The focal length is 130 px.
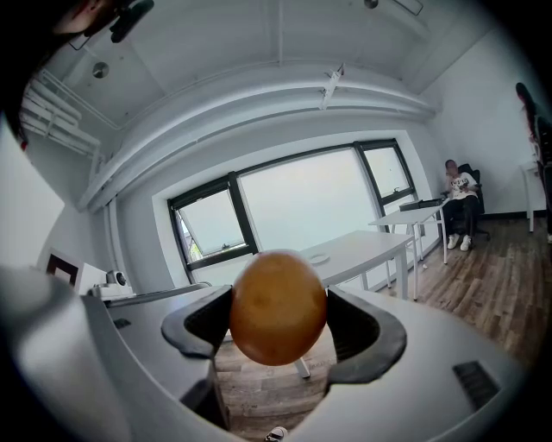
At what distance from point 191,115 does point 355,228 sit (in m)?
1.97

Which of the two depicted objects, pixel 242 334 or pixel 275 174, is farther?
pixel 275 174

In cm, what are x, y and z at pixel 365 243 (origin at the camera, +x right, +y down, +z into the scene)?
(54.0, 14.1, 71.4)

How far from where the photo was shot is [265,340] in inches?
2.67

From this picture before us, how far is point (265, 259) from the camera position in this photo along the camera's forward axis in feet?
0.33

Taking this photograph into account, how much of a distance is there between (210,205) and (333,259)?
146.5cm

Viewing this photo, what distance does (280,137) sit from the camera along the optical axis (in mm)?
1143

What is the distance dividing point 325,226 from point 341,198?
0.40 metres

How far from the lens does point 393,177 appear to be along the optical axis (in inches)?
58.46

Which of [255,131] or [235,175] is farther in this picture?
[235,175]

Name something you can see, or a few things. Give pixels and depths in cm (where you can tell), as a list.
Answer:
- food (279, 306): 7.5 cm
- people (457, 186)

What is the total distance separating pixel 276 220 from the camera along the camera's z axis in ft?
4.79

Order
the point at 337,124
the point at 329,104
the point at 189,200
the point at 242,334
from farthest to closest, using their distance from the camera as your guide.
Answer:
the point at 189,200, the point at 337,124, the point at 329,104, the point at 242,334

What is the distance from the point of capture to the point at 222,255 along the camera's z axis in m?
1.37

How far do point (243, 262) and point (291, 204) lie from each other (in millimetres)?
857

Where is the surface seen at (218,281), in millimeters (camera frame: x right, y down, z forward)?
(-714, 745, 1415)

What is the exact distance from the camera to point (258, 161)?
1361 millimetres

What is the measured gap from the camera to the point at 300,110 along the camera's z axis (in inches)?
40.30
